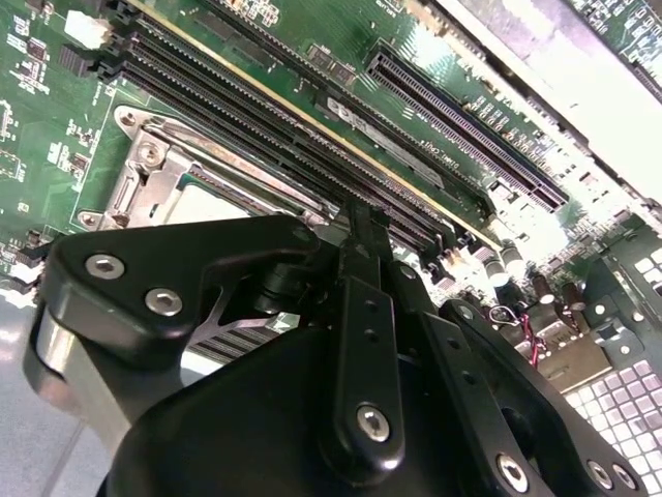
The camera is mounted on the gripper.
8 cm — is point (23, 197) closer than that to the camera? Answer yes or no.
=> No
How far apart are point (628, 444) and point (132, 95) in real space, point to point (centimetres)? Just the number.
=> 22.4
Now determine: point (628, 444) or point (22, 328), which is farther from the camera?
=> point (22, 328)
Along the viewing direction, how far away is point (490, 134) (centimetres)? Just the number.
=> 13.8
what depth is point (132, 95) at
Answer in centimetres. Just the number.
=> 14.1
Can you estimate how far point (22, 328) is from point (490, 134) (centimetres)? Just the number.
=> 22.3
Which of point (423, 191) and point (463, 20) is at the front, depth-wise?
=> point (463, 20)
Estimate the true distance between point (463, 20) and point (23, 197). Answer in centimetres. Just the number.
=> 18.6
